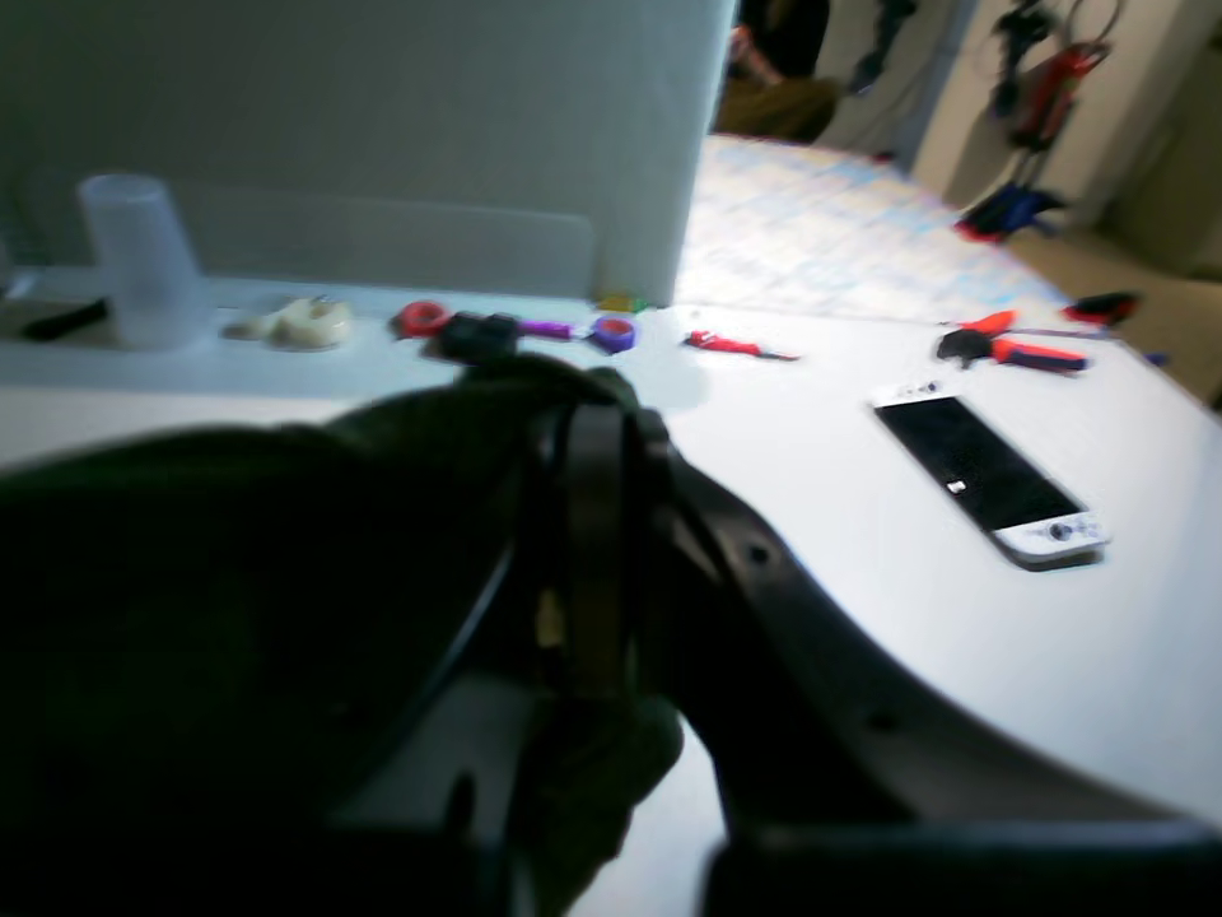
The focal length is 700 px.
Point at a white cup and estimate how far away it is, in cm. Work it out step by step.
Position in the image: (139, 260)
Edges: (120, 173), (171, 349)
Apparent size = √((171 - 120)² + (349 - 173)²) = 183 px
True size ≈ 14.6 cm
Depth = focal length × true size / apparent size = 700 × 14.6 / 183 = 55.8 cm
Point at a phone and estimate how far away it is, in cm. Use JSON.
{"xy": [985, 476], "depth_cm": 62.7}
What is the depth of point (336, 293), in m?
0.708
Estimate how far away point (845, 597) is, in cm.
50.1
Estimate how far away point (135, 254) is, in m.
0.572
